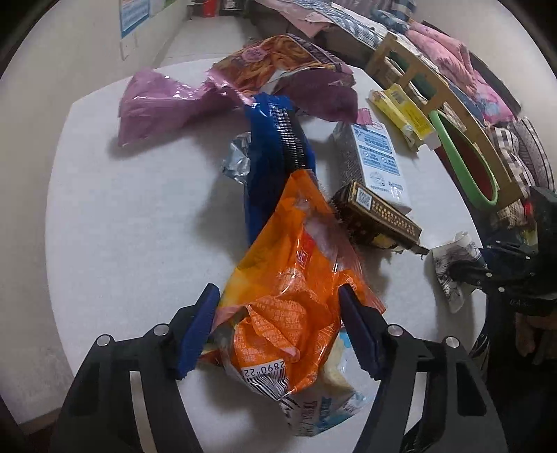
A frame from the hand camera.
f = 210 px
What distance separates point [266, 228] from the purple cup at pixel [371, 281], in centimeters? not in view
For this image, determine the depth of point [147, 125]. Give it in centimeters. 14.2
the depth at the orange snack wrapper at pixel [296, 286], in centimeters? 9.9
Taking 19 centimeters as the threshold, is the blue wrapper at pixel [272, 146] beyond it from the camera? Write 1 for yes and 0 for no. 0
